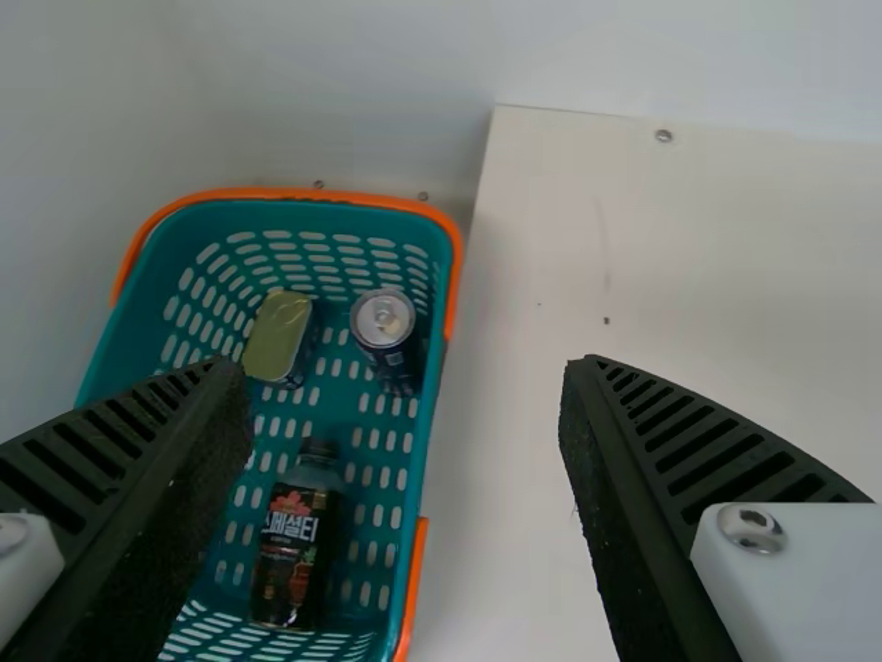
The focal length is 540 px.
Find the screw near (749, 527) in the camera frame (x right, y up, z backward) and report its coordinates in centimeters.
(3.8, -2.5, -6.5)

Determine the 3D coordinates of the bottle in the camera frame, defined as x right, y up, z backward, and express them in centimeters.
(-12.4, -18.2, -46.6)

